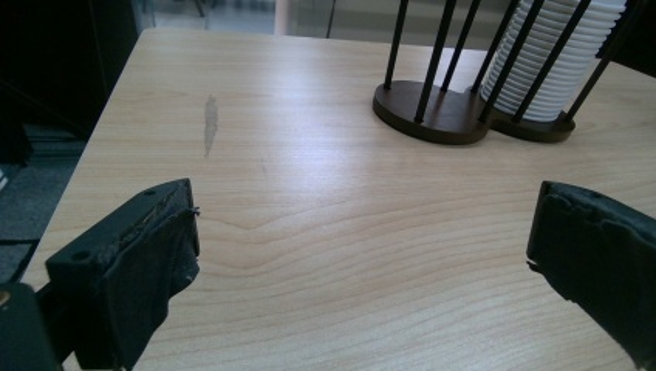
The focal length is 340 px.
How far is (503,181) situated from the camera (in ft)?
0.81

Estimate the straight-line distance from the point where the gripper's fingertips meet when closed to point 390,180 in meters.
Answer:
0.12

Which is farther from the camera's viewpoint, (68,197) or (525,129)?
(525,129)

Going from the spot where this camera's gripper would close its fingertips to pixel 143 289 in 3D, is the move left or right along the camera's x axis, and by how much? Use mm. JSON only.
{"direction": "left", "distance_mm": 47}

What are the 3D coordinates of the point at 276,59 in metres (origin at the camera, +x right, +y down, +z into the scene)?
(-0.059, -0.143, 0.380)

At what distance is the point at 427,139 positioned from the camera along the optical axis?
27.6 cm

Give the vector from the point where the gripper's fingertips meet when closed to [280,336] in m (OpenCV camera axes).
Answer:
(-0.029, 0.058, 0.021)

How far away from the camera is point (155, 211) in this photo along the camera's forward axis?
2.83 inches

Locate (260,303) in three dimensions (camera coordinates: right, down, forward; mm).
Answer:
(-29, 50, 143)

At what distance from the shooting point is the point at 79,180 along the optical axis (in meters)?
0.18

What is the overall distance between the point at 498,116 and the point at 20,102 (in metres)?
1.38

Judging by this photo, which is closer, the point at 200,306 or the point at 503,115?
the point at 200,306

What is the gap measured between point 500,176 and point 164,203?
0.24 metres

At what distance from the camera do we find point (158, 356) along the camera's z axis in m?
0.12

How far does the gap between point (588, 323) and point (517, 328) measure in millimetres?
39

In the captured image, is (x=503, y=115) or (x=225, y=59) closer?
(x=503, y=115)

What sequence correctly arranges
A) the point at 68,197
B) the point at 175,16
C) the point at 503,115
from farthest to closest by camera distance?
the point at 175,16, the point at 503,115, the point at 68,197

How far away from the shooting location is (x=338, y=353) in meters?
0.13

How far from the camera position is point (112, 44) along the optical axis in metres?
1.14

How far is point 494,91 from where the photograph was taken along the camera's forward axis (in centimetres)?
27.9

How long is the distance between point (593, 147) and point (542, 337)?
25.2cm

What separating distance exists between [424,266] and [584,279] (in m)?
0.10

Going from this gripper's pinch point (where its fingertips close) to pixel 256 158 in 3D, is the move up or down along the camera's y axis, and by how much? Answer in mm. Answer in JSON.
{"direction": "up", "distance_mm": 20}

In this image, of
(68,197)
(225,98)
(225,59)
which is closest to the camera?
(68,197)

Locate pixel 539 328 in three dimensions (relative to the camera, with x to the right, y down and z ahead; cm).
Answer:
(9.6, 6.5, 15.2)

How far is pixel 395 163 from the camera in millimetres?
245

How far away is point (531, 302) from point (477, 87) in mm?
253
